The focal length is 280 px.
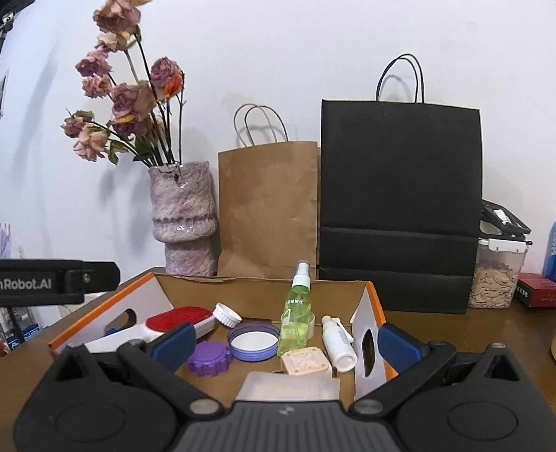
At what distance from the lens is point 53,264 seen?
0.098 meters

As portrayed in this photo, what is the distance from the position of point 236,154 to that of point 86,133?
305 mm

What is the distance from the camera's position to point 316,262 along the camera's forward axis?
1.541ft

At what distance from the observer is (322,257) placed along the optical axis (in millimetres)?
433

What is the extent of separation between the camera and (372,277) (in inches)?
16.18

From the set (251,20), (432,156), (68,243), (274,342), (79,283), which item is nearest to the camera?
(79,283)

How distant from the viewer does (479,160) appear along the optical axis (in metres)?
0.326

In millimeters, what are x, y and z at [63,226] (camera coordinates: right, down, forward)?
(-811, -28, 829)

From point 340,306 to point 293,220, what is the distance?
174 mm

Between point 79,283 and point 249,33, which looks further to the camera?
point 249,33

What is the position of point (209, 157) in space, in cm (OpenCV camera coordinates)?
(-15.1, -15.1, 58.9)

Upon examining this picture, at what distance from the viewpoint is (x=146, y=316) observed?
0.357m

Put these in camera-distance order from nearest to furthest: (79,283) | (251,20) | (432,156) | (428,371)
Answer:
(428,371), (79,283), (432,156), (251,20)

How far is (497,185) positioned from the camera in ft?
1.360

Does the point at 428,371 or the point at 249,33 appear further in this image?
the point at 249,33

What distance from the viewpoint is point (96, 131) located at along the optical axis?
0.435 meters

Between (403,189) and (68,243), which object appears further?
(68,243)

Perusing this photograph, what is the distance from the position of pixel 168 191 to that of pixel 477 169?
517 millimetres

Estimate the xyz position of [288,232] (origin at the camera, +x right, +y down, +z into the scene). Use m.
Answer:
(0.018, 0.010, 0.478)

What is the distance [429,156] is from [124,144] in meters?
0.541

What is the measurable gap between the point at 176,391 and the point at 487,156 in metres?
0.582

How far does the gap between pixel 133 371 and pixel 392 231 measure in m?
0.393

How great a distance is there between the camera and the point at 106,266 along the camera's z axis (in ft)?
0.488
